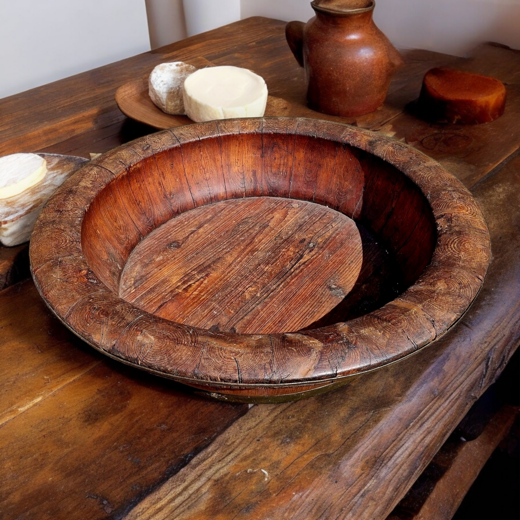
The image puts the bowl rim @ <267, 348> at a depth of 28 in.
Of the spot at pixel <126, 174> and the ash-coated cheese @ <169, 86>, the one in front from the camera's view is the spot at pixel <126, 174>.
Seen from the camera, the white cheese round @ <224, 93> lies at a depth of 44 in.
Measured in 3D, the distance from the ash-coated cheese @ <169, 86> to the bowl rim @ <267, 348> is 23 in.
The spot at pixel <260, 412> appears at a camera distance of 32 in.
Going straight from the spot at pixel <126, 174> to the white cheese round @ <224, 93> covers 11 in.
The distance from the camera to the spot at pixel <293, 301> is 34 in.
